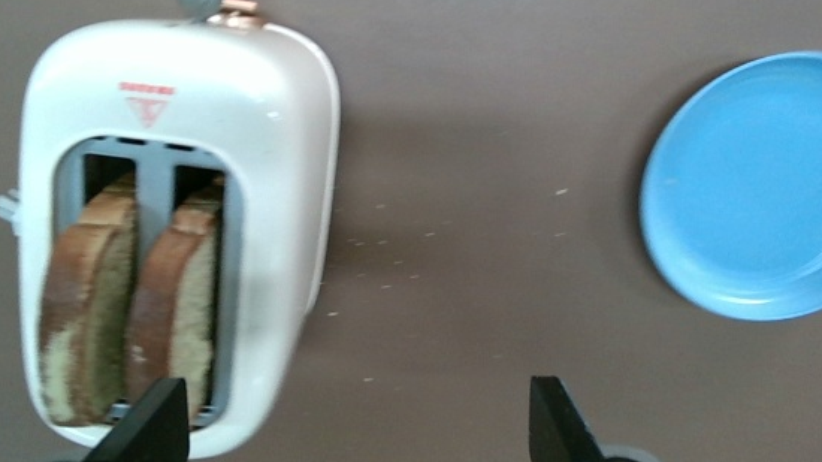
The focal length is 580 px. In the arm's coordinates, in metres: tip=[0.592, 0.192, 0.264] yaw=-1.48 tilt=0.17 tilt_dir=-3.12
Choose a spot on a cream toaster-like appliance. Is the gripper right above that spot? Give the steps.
Cream toaster-like appliance: at (165, 109)
Going straight down, the gripper lands at: (388, 159)
Gap right in the picture ≈ -0.093 m
Gap up in the picture ≈ 0.064 m
Picture right, in the arm's axes = (cos(yaw), sin(yaw)) = (cos(-1.48), sin(-1.48)) = (0.091, -0.996)
Picture up, in the arm's axes = (-sin(yaw), cos(yaw)) = (0.996, 0.091)
Move = gap right × picture right + gap up × picture up = -0.093 × (0.091, -0.996) + 0.064 × (0.996, 0.091) = (0.055, 0.098) m
New position = tip + move = (0.592, 0.192) + (0.055, 0.098) = (0.647, 0.290) m
Distance to move = √(0.055² + 0.098²) = 0.112 m
Lined up (within 0.02 m)? 0.112 ≥ 0.02, so no
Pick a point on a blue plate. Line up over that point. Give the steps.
Blue plate: at (756, 201)
Going straight down, the gripper lands at: (388, 159)
Gap right in the picture ≈ 0.276 m
Gap up in the picture ≈ -0.035 m
Picture right, in the arm's axes = (cos(yaw), sin(yaw)) = (cos(-1.48), sin(-1.48)) = (0.091, -0.996)
Picture up, in the arm's axes = (-sin(yaw), cos(yaw)) = (0.996, 0.091)
Move = gap right × picture right + gap up × picture up = 0.276 × (0.091, -0.996) + (-0.035) × (0.996, 0.091) = (-0.010, -0.278) m
New position = tip + move = (0.592, 0.192) + (-0.010, -0.278) = (0.582, -0.086) m
Distance to move = √((-0.010)² + (-0.278)²) = 0.278 m
Lined up before moving (within 0.02 m)? 0.278 ≥ 0.02, so no
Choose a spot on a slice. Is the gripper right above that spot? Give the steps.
Slice: at (85, 298)
Going straight down, the gripper lands at: (388, 159)
Gap right in the picture ≈ -0.118 m
Gap up in the picture ≈ -0.007 m
Picture right, in the arm's axes = (cos(yaw), sin(yaw)) = (cos(-1.48), sin(-1.48)) = (0.091, -0.996)
Picture up, in the arm's axes = (-sin(yaw), cos(yaw)) = (0.996, 0.091)
Move = gap right × picture right + gap up × picture up = -0.118 × (0.091, -0.996) + (-0.007) × (0.996, 0.091) = (-0.018, 0.117) m
New position = tip + move = (0.592, 0.192) + (-0.018, 0.117) = (0.574, 0.309) m
Distance to move = √((-0.018)² + 0.117²) = 0.118 m
Lined up (within 0.02 m)? 0.118 ≥ 0.02, so no
